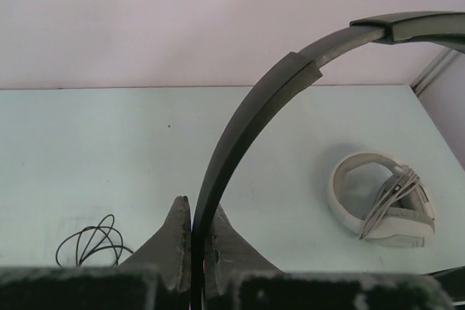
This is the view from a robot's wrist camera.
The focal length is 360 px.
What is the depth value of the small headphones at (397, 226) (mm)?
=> 600 millimeters
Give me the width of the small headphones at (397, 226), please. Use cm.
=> 17.9 centimeters
